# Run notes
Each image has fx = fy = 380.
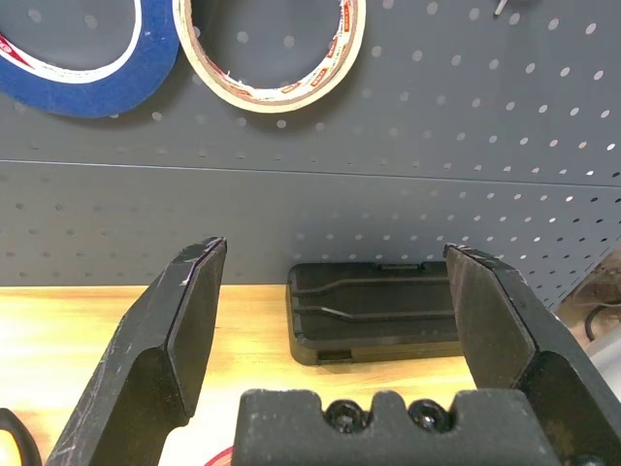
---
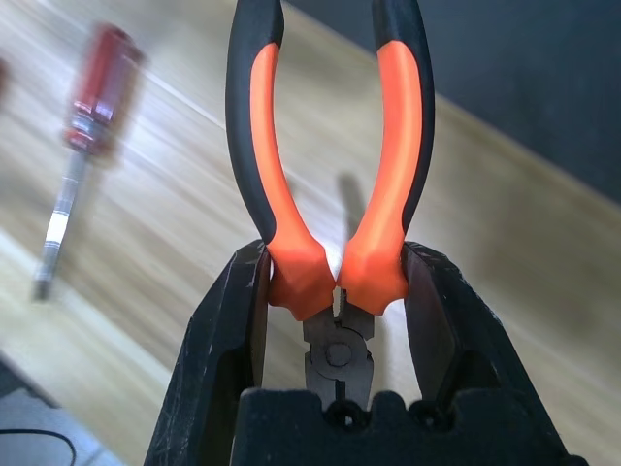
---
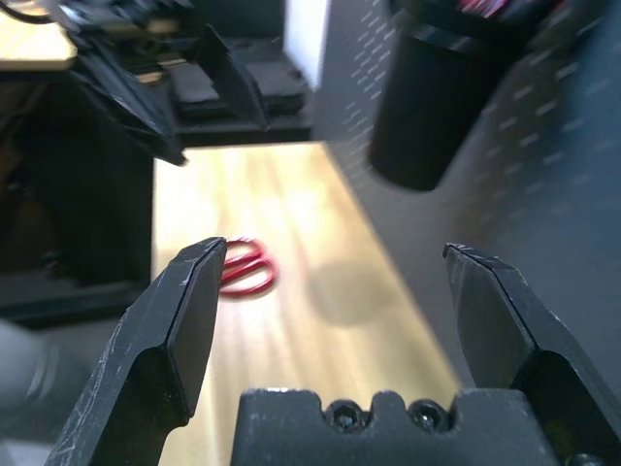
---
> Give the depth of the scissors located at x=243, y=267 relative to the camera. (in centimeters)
46.0 cm.
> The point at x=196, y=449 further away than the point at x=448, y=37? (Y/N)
Y.
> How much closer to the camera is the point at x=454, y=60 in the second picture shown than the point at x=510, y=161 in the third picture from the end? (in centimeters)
6.2 cm.
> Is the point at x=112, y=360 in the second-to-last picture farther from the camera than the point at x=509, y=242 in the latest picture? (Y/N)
N.
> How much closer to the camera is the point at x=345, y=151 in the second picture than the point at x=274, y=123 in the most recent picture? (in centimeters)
74.8 cm.
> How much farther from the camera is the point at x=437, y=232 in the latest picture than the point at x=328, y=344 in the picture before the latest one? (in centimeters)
28.2 cm.
